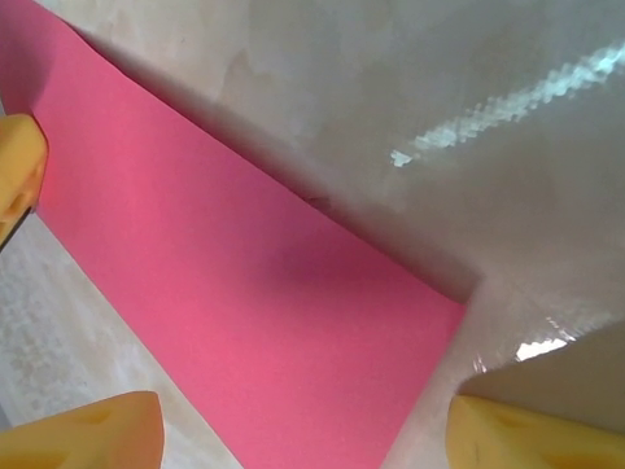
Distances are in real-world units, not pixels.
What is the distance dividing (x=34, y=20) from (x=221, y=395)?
0.418 ft

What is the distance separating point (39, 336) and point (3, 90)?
17.3 cm

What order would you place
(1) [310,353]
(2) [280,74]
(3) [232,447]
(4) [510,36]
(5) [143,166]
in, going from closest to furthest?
(4) [510,36]
(2) [280,74]
(1) [310,353]
(5) [143,166]
(3) [232,447]

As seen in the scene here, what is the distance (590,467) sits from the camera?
0.072 m

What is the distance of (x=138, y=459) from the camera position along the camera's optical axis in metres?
0.081

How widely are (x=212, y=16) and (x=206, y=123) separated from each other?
0.076 feet

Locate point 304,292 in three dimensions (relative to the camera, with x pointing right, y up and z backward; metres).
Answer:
(-0.002, -0.012, -0.110)

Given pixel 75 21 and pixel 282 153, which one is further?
pixel 75 21

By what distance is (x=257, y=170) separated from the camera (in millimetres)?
105

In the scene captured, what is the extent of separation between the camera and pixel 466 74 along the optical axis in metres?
0.068

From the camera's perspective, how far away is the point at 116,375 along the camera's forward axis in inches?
9.01

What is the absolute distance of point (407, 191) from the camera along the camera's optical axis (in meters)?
0.082

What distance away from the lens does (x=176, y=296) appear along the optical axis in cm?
15.2

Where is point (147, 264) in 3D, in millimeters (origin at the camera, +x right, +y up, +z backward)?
(-52, -9, -158)

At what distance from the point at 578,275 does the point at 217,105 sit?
0.245ft

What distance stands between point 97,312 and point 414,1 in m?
0.189

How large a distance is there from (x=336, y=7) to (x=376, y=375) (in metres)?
0.069

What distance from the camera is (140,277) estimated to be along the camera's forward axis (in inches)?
6.54

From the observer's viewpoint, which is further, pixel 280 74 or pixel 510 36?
pixel 280 74

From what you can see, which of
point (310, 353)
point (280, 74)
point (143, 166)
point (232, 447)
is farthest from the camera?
point (232, 447)

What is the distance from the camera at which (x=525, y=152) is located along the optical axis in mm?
67

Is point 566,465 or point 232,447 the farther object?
point 232,447

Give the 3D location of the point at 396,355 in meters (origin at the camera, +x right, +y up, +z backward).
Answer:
(0.016, -0.023, -0.098)
